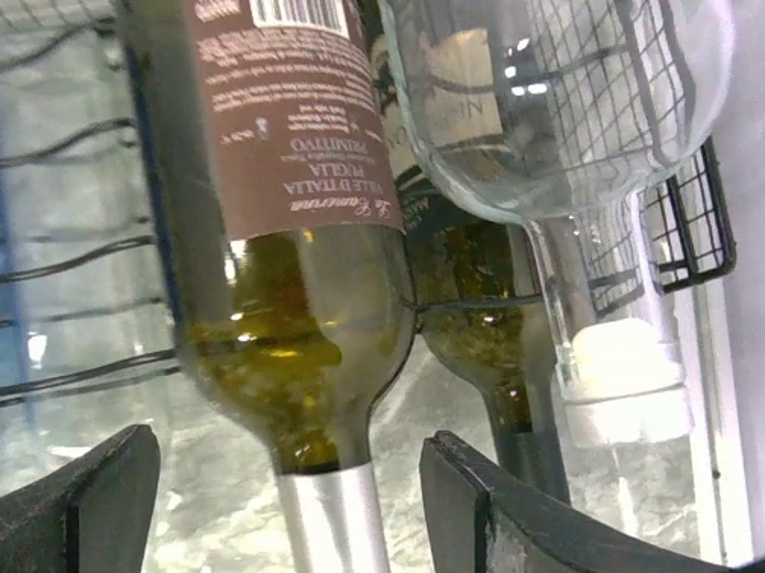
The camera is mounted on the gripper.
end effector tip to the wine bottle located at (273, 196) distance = 2.4 inches
